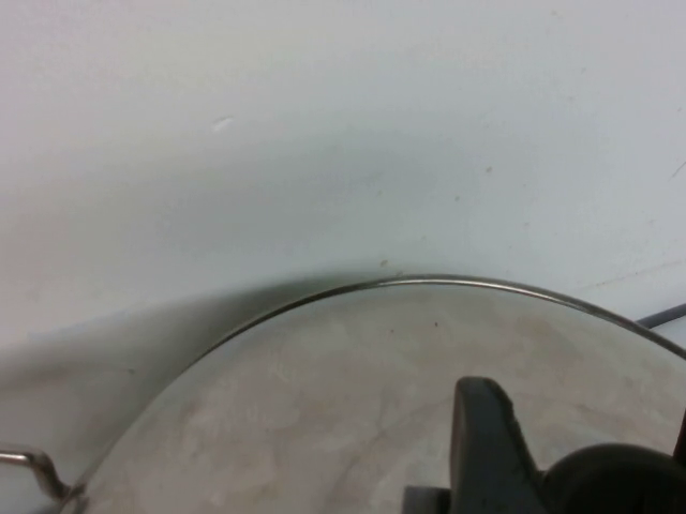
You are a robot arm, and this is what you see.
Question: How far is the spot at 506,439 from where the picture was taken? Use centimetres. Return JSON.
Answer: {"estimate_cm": 8.9}

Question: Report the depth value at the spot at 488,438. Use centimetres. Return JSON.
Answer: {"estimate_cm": 8.9}

